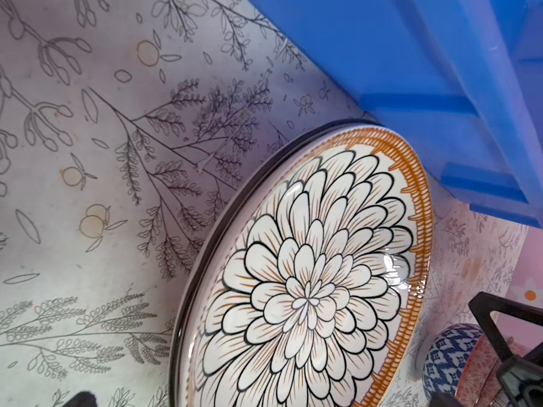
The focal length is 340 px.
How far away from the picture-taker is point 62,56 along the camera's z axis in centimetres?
12.1

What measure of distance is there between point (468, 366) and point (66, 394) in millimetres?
369

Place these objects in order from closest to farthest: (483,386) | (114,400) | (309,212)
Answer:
1. (114,400)
2. (309,212)
3. (483,386)

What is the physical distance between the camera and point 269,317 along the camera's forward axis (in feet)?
0.65

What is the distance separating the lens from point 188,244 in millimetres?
170

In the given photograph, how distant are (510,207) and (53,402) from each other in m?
0.35

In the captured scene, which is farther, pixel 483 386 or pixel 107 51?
pixel 483 386

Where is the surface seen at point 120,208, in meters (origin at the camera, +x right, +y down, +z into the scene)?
(-0.065, 0.002, 0.144)

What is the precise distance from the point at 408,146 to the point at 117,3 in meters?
0.16

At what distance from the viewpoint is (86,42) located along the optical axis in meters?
0.12

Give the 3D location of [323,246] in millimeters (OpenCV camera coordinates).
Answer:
(33, 26, 218)

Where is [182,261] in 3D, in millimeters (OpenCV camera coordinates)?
(-45, 28, 170)

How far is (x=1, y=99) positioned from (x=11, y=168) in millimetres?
21

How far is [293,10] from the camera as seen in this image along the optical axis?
0.15 meters

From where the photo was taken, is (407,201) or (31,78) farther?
(407,201)

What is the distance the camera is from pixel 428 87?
6.78 inches

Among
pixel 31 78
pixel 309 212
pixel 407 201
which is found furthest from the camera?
pixel 407 201

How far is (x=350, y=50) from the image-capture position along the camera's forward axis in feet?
0.56

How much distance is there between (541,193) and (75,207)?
274mm

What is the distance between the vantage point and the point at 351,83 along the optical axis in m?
0.20

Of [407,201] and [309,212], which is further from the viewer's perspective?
[407,201]

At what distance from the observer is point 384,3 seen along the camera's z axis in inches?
4.97

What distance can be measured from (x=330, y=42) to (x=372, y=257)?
14.5 cm
